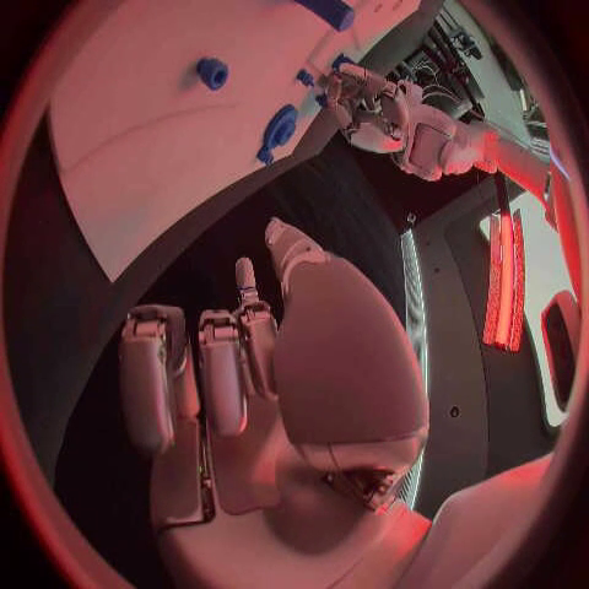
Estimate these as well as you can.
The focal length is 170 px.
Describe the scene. A wide, round camera view shows a jointed robot hand in the foreground and another robotic hand near the top. A pale surface with several blue parts on it is at the upper left. Reddish light tints much of the scene, and a bright red strip glows on the right.
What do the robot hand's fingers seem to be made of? Hard plastic or metal
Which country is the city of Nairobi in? Kenya
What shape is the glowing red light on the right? It is a long, narrow, slightly curved strip.
is the spot located at 279,129 behind pixel 421,219 depth-wise
Answer yes or no. no
